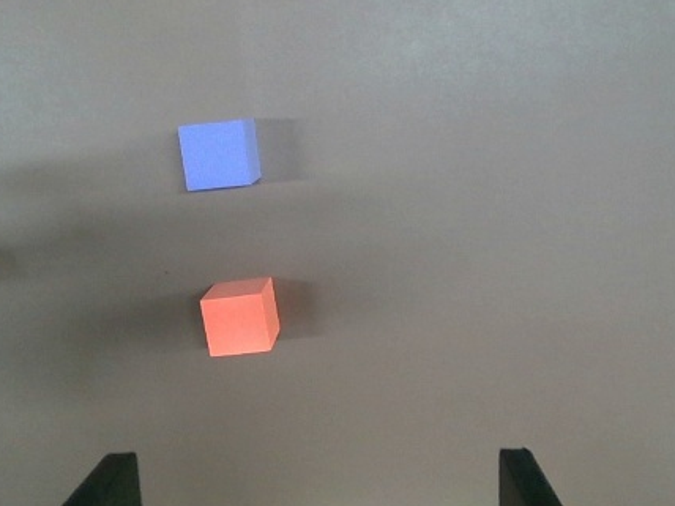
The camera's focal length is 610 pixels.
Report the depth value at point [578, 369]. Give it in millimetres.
Around 653 millimetres
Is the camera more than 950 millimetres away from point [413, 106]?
No
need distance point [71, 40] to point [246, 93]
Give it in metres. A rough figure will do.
Around 0.18 metres
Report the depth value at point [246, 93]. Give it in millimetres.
Around 603 millimetres
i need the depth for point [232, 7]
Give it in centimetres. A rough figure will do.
Around 58 centimetres
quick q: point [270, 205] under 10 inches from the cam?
No
